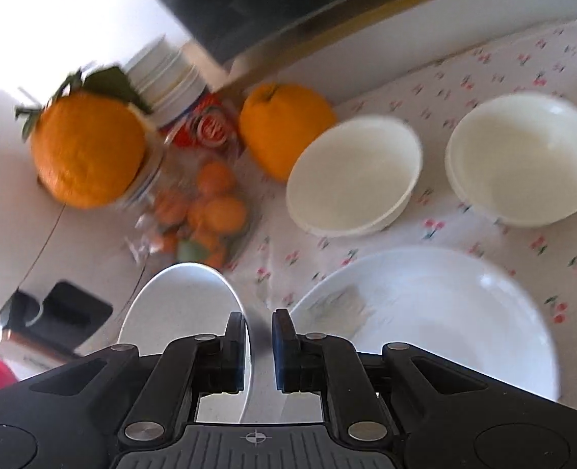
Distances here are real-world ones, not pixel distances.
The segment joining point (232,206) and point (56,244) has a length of 18 centimeters.
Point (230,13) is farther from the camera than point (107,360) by 22 centimeters.
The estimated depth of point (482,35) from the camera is 32 centimeters.
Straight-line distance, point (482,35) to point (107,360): 42 centimeters.
